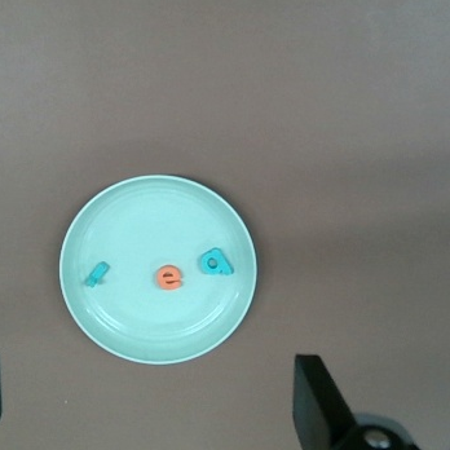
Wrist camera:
> Would the hand remain short of the green plate located at column 142, row 330 following a 80 cm forward move along its axis? Answer in JSON.
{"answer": false}
> What side-to-side motion aligns the claw with the green plate located at column 142, row 330 in centimetres? Answer in JSON. Count right as positive.
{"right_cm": -3.0}
